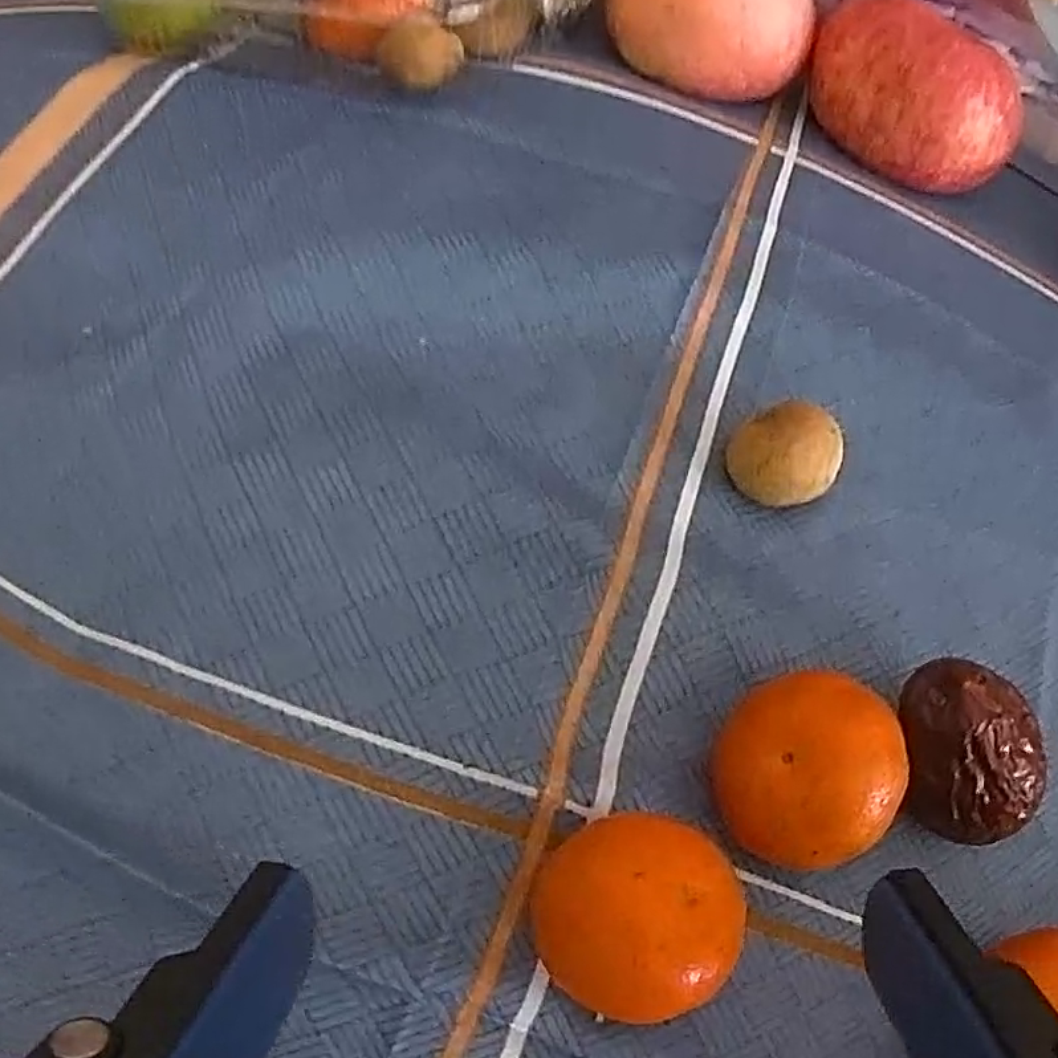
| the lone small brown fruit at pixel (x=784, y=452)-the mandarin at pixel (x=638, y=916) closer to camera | mandarin |
